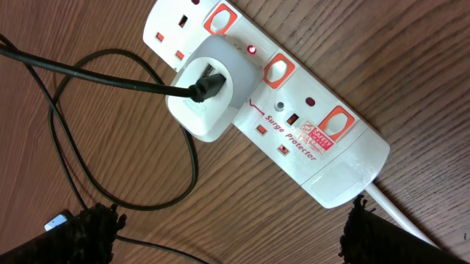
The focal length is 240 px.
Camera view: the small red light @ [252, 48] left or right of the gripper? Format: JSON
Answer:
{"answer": "right"}
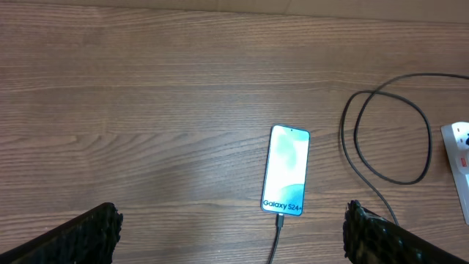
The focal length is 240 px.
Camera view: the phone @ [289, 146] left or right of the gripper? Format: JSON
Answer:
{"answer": "right"}
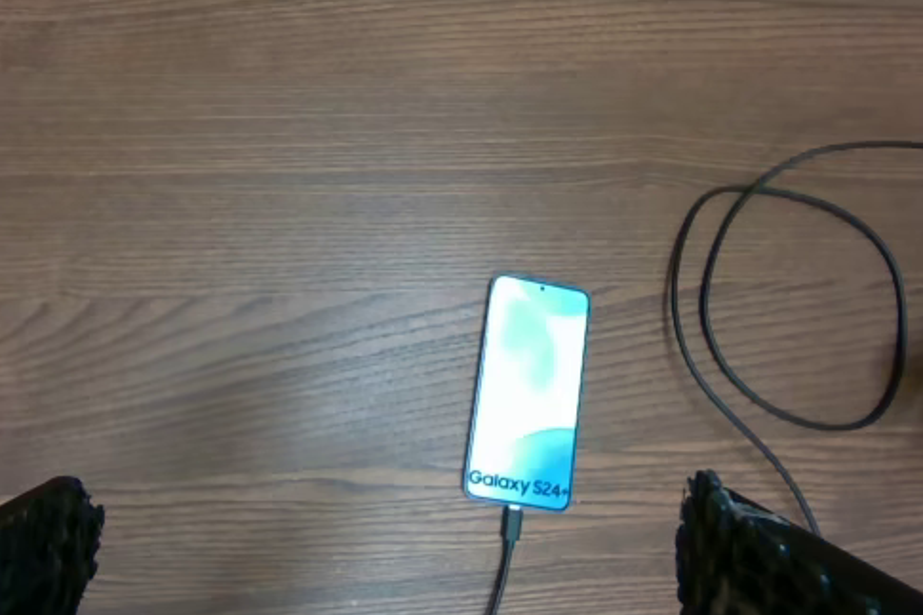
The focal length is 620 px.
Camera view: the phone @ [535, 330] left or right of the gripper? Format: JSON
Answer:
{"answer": "right"}
